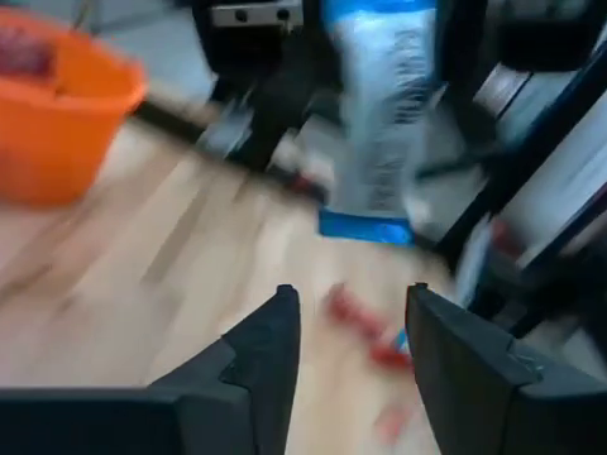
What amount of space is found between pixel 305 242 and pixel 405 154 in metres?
0.43

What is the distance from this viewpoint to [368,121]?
0.458 ft

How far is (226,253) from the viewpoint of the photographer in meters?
0.48

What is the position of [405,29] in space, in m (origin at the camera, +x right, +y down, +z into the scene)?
(0.037, -0.072, 0.147)

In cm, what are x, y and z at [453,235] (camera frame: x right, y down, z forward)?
(25.1, 1.4, 67.7)

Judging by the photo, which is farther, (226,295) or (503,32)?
(226,295)

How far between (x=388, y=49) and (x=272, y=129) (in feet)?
1.55

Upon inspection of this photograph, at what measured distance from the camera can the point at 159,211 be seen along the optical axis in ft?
1.60

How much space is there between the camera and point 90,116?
0.35m

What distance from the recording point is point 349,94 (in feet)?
0.46

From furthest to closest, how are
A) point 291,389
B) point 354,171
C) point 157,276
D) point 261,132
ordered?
1. point 261,132
2. point 157,276
3. point 354,171
4. point 291,389

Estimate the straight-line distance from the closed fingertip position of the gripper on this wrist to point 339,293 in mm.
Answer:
401

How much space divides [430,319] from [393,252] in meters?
0.59

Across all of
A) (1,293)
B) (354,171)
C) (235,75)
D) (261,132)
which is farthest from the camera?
(261,132)

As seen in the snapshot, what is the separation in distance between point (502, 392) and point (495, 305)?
74.8 centimetres

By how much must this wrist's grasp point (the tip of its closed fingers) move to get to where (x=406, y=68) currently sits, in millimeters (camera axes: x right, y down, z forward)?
(22, -75, 31)

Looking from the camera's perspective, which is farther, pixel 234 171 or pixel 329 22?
pixel 234 171

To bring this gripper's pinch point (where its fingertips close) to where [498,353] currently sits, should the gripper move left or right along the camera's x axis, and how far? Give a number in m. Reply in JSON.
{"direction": "right", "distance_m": 0.019}

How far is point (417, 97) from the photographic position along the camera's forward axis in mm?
137

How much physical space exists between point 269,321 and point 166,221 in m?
0.43

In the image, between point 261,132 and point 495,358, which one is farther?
point 261,132

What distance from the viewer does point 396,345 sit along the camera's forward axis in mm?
476

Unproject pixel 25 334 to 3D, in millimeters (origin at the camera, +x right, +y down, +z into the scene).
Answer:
(-210, 81, 314)

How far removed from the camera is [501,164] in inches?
23.42

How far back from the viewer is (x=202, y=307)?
0.41 metres

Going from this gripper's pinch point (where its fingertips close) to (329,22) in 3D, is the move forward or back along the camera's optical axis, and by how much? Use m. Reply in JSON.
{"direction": "forward", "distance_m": 0.050}
